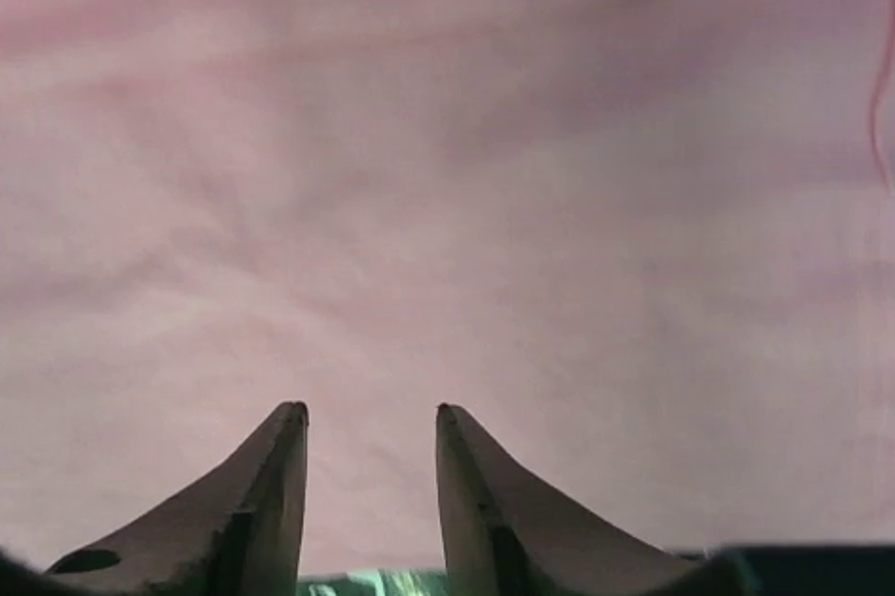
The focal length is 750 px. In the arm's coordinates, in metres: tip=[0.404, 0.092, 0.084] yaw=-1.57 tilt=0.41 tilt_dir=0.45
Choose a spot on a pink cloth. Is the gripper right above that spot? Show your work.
Pink cloth: at (152, 150)
Going straight down, the gripper lands at: (418, 273)
Offset right in the picture ≈ -0.074 m
Offset up in the picture ≈ 0.033 m
Picture right, in the arm's axes = (cos(yaw), sin(yaw)) = (cos(-1.57), sin(-1.57)) = (0.001, -1.000)
Picture up, in the arm's axes = (-sin(yaw), cos(yaw)) = (1.000, 0.001)
Move = offset right × picture right + offset up × picture up = -0.074 × (0.001, -1.000) + 0.033 × (1.000, 0.001) = (0.033, 0.074) m
Target = tip + move = (0.404, 0.092) + (0.033, 0.074) = (0.437, 0.166) m
Distance to move = √(0.033² + 0.074²) = 0.081 m
Lined up (within 0.02 m)? 0.081 ≥ 0.02, so no
